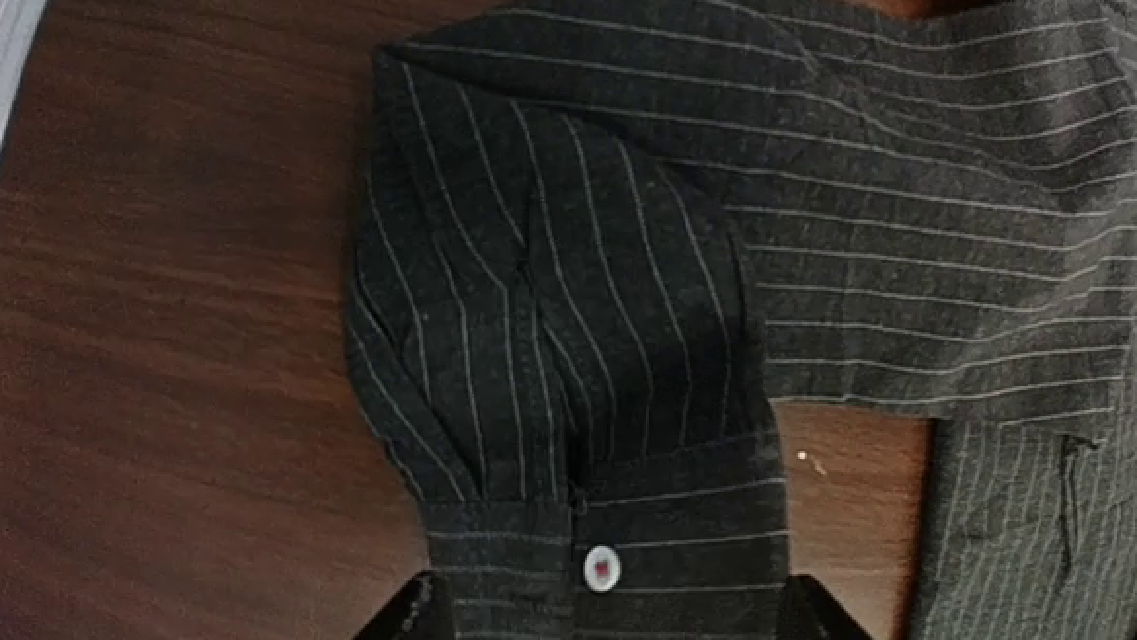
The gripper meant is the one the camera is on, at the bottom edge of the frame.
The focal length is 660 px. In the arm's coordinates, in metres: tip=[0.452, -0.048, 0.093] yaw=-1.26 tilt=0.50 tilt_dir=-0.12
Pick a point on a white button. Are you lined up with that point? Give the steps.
White button: pixel (601, 570)
Spot straight below the gripper: (549, 476)
Error right in the image ~ 0.013 m
Error up in the image ~ -0.026 m
Image right, in the arm's axes = (cos(yaw), sin(yaw)) = (cos(-1.26), sin(-1.26)) = (0.306, -0.952)
Image up, in the arm's axes = (-sin(yaw), cos(yaw)) = (0.952, 0.306)
Move = error right * image right + error up * image up = 0.013 * (0.306, -0.952) + (-0.026) * (0.952, 0.306) = (-0.021, -0.020) m
Target = tip + move = (0.452, -0.048) + (-0.021, -0.020) = (0.431, -0.068) m
Length of the move = sqrt((-0.021)**2 + (-0.020)**2) = 0.029 m
Lined up (within 0.02 m)? 0.029 >= 0.02, so no
